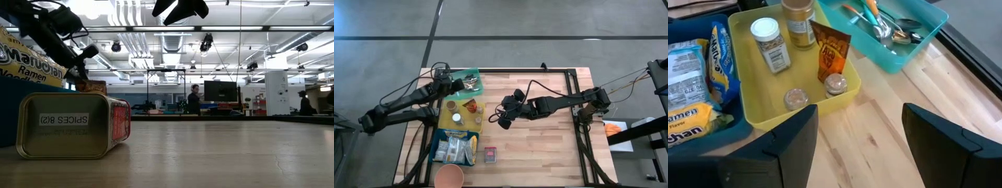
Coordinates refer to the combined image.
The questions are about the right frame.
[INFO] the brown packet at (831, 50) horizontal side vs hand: left
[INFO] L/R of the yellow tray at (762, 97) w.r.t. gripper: left
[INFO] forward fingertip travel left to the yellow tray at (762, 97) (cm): 24.9
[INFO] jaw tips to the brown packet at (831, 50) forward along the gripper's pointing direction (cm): 24.3
